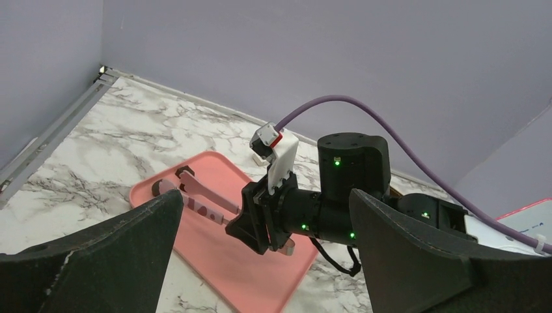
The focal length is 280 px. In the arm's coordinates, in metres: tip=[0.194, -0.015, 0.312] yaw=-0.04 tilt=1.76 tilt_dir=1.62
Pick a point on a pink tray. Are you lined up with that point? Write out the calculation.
Pink tray: pixel (254, 280)
Where the gripper would land if lowered vertically: below the picture
Offset right in the picture: about 0.105 m
Offset up in the picture: about 0.127 m
Picture right, in the arm's axes = (cos(yaw), sin(yaw)) = (cos(-0.04), sin(-0.04)) = (0.999, -0.040)
Picture up, in the arm's axes = (-sin(yaw), cos(yaw)) = (0.040, 0.999)
Move = offset right * picture right + offset up * picture up = 0.105 * (0.999, -0.040) + 0.127 * (0.040, 0.999) = (0.110, 0.123) m
Goal = tip + move = (0.194, -0.015) + (0.110, 0.123) = (0.304, 0.108) m
Length of the move = sqrt(0.110^2 + 0.123^2) = 0.165 m
Lined up (within 0.02 m)? 0.165 >= 0.02, so no
